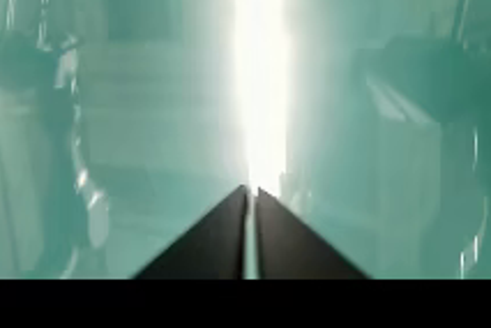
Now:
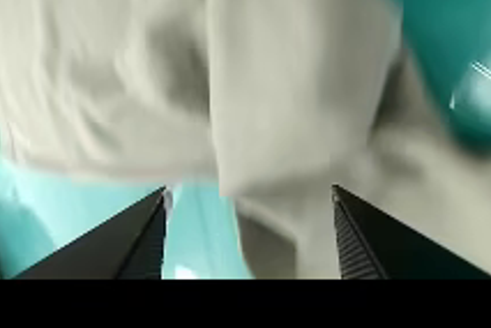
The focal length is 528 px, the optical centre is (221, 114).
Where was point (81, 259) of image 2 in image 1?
on the gripper
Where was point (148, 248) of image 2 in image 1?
on the gripper
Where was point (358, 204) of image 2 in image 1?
on the gripper
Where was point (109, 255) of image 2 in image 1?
on the gripper
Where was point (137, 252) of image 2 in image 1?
on the gripper
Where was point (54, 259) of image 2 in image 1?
on the gripper
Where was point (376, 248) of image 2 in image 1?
on the gripper
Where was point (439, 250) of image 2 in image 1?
on the gripper
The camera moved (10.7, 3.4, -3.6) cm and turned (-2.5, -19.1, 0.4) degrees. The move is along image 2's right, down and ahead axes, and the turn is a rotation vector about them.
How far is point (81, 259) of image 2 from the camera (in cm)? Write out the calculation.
In image 1: it moves with the camera, so can't triangulate
Depth by eye: about 11.4 cm
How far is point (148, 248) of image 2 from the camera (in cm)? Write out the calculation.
In image 1: it moves with the camera, so can't triangulate
Depth by eye: about 14.2 cm
